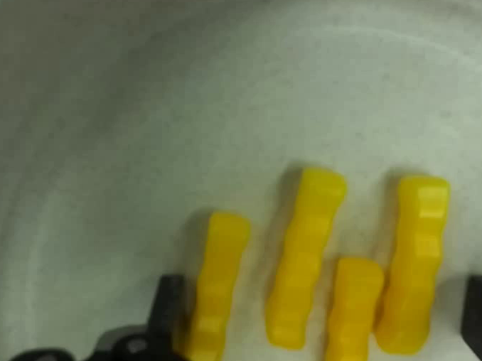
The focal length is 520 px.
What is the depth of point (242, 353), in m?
0.166
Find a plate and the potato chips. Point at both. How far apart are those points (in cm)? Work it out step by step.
Plate: at (104, 110), depth ≈ 14.4 cm
Potato chips: at (306, 252), depth ≈ 15.4 cm
Offset in the image plane ≈ 7.0 cm
Depth offset = 15.4 − 14.4 = 1.0 cm
Straight-line distance = √(offset in the image plane² + depth offset²) = √(7.0² + 1.0²) = 7.1 cm
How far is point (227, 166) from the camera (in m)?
0.152
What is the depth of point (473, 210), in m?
0.153
